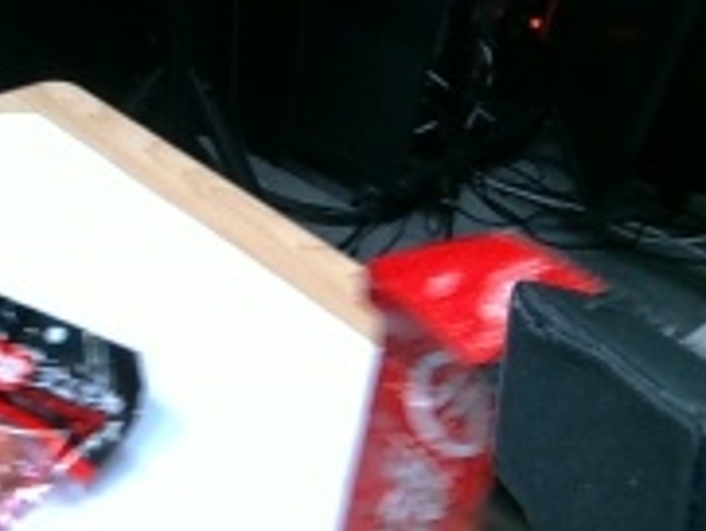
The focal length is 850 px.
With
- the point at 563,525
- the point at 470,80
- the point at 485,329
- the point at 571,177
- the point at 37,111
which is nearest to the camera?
the point at 563,525

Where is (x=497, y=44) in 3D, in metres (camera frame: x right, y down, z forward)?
(0.306, -0.489, 2.001)

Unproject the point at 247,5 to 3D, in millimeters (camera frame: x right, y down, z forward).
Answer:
(-200, -488, 1596)

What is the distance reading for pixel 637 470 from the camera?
8.1cm

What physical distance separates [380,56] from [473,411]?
5.068 ft

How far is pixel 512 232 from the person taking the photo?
6.274 ft

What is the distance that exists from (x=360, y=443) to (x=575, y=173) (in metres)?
1.843

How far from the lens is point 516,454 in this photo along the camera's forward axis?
101mm

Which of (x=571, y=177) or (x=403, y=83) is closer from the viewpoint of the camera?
(x=403, y=83)

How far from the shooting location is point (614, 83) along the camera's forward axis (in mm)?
1765

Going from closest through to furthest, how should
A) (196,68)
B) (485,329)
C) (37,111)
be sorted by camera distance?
1. (485,329)
2. (37,111)
3. (196,68)

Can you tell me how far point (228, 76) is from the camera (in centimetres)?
165.8

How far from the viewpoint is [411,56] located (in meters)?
1.666

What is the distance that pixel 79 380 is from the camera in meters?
0.385

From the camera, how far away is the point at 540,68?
83.61 inches

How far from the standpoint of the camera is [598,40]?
6.196 feet

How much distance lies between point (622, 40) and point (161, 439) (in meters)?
1.556

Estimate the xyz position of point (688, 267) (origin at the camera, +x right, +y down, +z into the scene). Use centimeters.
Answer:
(66.6, 0.5, 191.5)

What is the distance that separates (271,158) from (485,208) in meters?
0.487

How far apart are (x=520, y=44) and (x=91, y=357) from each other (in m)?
1.830

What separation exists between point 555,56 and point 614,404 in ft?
6.962

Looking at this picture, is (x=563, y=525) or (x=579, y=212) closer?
(x=563, y=525)

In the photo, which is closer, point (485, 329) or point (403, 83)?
point (485, 329)
